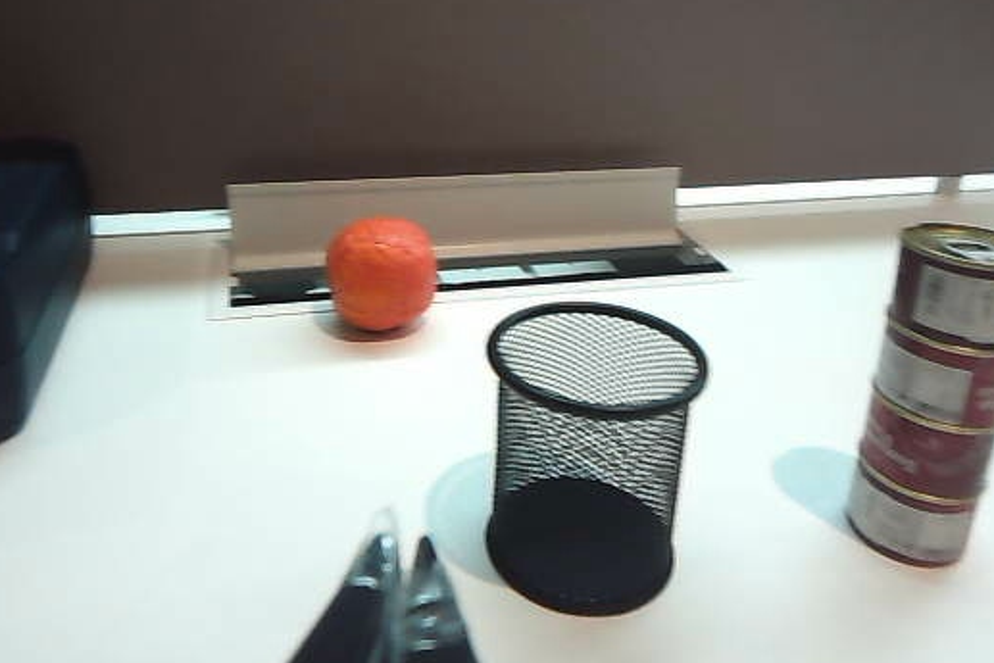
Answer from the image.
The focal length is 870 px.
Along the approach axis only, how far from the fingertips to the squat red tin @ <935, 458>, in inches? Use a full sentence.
The axial distance from the jaws to the squat red tin @ <935, 458> is 8.3 in.
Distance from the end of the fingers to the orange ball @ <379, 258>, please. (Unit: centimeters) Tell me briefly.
The orange ball @ <379, 258> lies roughly 43.4 cm from the fingertips.
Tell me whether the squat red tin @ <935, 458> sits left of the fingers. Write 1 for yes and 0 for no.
0
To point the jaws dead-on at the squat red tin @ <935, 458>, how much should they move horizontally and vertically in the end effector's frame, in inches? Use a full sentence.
It's 7.7 in right and 7.3 in down in the gripper's frame.
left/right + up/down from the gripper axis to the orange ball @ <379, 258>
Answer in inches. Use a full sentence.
It's 2.3 in left and 7.7 in down in the gripper's frame.
